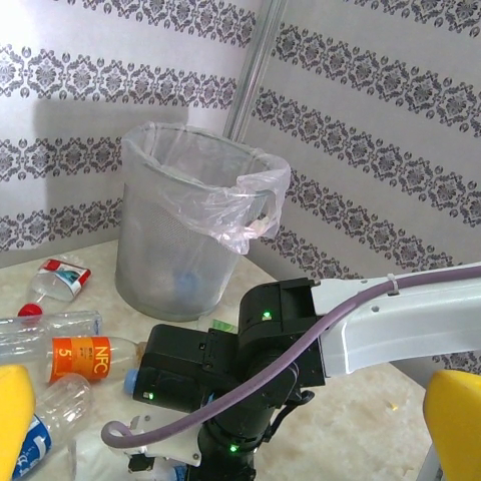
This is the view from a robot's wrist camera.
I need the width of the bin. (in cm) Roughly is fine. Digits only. 26
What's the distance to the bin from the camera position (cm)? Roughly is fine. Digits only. 62
